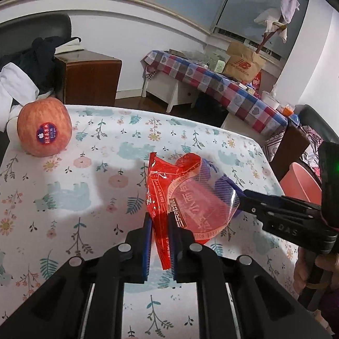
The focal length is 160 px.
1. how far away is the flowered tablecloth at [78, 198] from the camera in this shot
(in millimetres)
It's 152 mm away.
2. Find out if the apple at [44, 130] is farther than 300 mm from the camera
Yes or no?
no
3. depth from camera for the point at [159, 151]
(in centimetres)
24.7 cm from the camera.
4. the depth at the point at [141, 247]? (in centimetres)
The camera is 7.6 cm from the point at [141, 247].
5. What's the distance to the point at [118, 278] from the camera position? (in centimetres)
Approximately 5.2 cm.
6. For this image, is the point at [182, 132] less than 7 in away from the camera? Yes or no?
no
